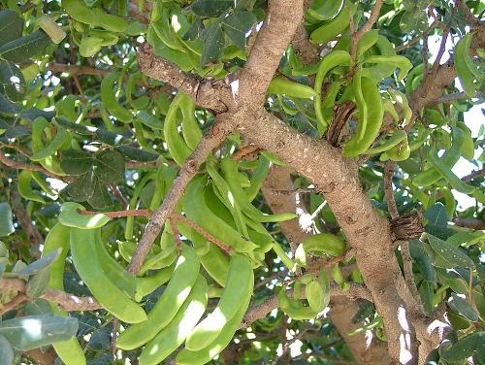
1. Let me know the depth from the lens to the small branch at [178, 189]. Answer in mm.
1333 millimetres
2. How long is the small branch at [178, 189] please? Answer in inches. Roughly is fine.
8 inches
